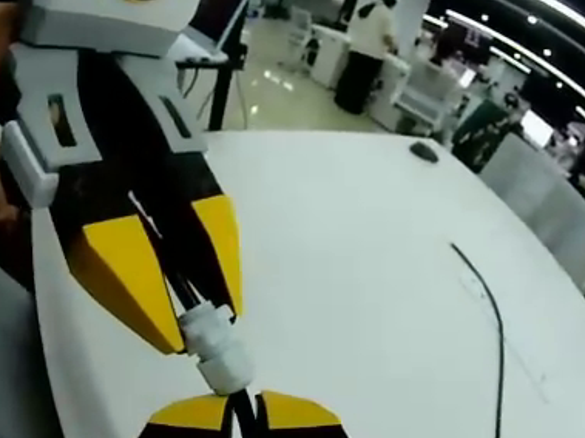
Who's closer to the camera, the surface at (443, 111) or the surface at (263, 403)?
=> The surface at (263, 403).
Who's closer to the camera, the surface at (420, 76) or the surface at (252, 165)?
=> The surface at (252, 165).
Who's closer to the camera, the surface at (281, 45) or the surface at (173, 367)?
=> The surface at (173, 367).
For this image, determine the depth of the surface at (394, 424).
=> 27.6 cm.
